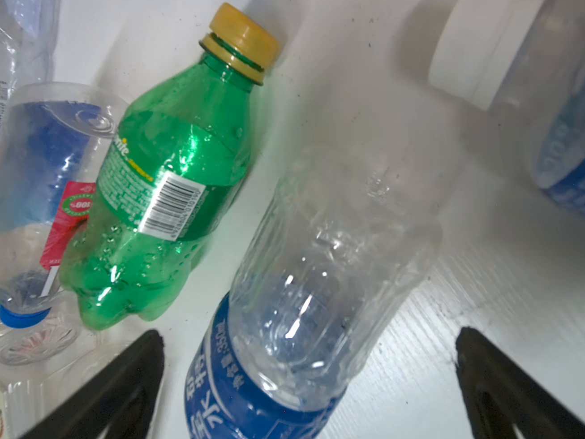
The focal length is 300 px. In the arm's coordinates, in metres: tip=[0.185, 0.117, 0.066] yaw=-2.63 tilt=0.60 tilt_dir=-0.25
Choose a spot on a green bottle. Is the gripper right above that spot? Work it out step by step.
Green bottle: pixel (173, 170)
Spot straight below the gripper: (364, 276)
Error right in the image ~ -0.071 m
Error up in the image ~ 0.050 m
Image right, in the arm's axes = (cos(yaw), sin(yaw)) = (cos(-2.63), sin(-2.63)) = (-0.872, -0.490)
Image up, in the arm's axes = (-sin(yaw), cos(yaw)) = (0.490, -0.872)
Move = error right * image right + error up * image up = -0.071 * (-0.872, -0.490) + 0.050 * (0.490, -0.872) = (0.086, -0.009) m
Target = tip + move = (0.185, 0.117) + (0.086, -0.009) = (0.271, 0.108) m
Length of the move = sqrt(0.086**2 + (-0.009)**2) = 0.086 m
Lined up (within 0.02 m)? 0.086 >= 0.02, so no
